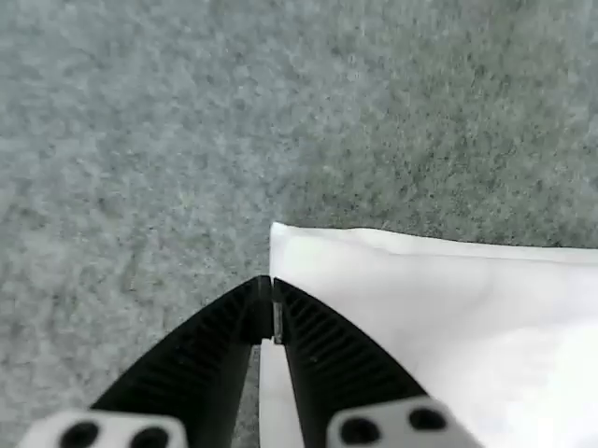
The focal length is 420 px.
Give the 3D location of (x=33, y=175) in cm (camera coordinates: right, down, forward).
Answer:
(-7.8, -1.3, 13.1)

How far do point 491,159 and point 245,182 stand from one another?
0.086m

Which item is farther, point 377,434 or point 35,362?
point 35,362

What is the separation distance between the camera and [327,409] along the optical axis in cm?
8.0

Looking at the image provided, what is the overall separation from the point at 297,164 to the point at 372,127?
0.028 meters

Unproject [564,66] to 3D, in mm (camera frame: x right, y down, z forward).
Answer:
(96, -53, 147)

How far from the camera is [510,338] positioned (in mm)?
148

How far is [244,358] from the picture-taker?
11.0 centimetres

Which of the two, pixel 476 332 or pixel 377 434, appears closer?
pixel 377 434

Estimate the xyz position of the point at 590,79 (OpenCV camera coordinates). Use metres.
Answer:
(0.106, -0.049, 0.149)

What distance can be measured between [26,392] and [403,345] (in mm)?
128

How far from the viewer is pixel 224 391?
0.091 metres

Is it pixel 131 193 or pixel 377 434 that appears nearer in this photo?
pixel 377 434

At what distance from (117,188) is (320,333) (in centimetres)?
7.9

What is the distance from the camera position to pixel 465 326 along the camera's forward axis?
14.7cm

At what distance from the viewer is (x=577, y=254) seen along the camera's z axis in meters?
0.159

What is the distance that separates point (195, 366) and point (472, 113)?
0.119 meters

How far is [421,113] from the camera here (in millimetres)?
143

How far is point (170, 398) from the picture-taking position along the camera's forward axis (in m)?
0.082

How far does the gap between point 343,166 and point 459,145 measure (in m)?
0.041

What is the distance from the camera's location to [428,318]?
0.146m
